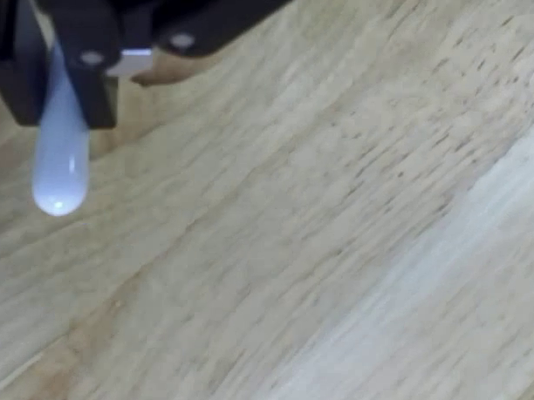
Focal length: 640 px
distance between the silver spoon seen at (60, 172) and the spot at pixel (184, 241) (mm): 53
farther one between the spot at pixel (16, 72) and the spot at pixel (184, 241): spot at pixel (184, 241)
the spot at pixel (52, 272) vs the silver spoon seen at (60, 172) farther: spot at pixel (52, 272)
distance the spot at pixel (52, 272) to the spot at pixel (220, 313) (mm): 52
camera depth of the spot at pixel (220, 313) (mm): 194
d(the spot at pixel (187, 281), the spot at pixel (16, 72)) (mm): 87
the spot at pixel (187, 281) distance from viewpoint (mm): 195
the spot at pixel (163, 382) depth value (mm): 186
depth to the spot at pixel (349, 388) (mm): 195
